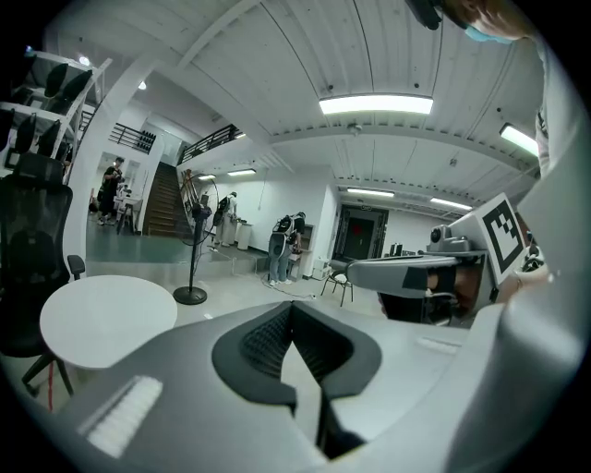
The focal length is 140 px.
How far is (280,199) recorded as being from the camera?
3741 millimetres

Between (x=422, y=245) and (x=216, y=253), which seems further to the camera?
(x=422, y=245)

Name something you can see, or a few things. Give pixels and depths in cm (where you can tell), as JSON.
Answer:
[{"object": "white ribbed ceiling", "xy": [277, 54]}, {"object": "pedestal fan", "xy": [190, 296], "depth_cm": 135.4}, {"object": "staircase", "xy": [165, 199]}]

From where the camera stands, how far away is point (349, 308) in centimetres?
206.4

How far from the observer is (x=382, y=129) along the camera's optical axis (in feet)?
5.073

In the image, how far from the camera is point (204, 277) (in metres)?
1.963

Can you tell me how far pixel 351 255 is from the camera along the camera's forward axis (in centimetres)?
615.0

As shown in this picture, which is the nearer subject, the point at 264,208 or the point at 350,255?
the point at 264,208

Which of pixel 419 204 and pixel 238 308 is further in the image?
pixel 419 204

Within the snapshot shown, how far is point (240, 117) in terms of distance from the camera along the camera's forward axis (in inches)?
72.64

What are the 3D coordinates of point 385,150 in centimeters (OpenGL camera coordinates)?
(171.7, 156.3, -206.0)

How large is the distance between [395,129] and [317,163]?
79.01 inches

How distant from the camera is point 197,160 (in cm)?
408.5

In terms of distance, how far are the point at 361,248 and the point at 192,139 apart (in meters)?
9.941

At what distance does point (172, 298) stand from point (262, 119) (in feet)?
9.241

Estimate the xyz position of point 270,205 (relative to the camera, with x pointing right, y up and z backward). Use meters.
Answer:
(-0.637, 0.823, -3.866)

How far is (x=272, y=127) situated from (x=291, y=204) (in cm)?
184.3

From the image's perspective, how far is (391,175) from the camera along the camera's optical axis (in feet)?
9.294
